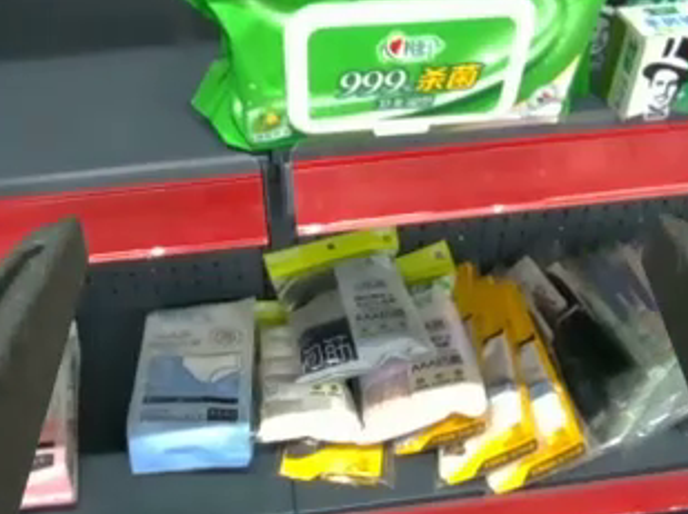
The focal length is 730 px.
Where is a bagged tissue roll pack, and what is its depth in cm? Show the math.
Location: (190, 403)
Endpoints: (190, 308), (190, 470)
Span in pixels = 470 - 308 = 162 px
Actual span ≈ 18.0 cm
Depth = focal length * actual span / span in pixels = 730 * 18.0 / 162 = 81.1 cm
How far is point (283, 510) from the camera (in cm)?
73.8
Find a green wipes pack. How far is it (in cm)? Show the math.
Location: (404, 18)
Endpoints: (223, 37), (602, 0)
Span in pixels = sqrt((602 - 223)^2 + (37 - 0)^2) = 381 px
Actual span ≈ 18.9 cm
Depth = focal length * actual span / span in pixels = 730 * 18.9 / 381 = 36.2 cm
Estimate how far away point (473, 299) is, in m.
0.90
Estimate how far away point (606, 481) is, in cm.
85.4
